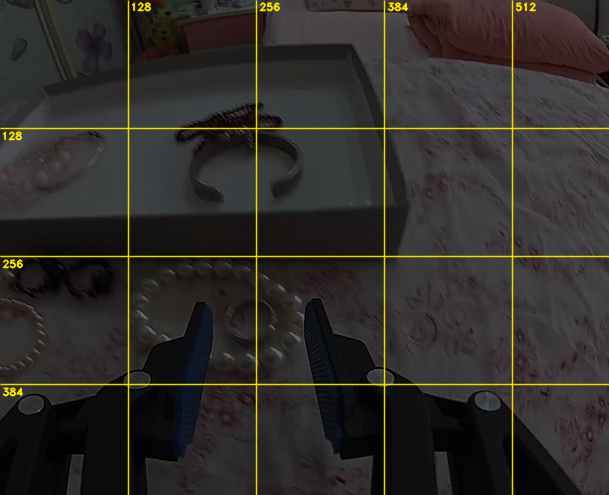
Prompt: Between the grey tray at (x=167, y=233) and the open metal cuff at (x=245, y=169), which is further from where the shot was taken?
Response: open metal cuff

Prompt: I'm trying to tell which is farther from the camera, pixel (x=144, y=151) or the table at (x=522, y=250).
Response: pixel (x=144, y=151)

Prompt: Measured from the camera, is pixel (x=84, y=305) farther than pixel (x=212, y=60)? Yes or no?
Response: no

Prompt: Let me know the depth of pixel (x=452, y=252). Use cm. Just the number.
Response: 17.0

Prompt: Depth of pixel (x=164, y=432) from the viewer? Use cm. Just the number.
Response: 6.5

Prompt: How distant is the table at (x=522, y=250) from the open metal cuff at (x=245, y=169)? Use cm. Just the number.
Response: 16.8

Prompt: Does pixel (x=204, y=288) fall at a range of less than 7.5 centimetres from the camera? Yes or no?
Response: no

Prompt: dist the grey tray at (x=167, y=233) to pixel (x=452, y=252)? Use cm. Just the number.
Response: 13.7

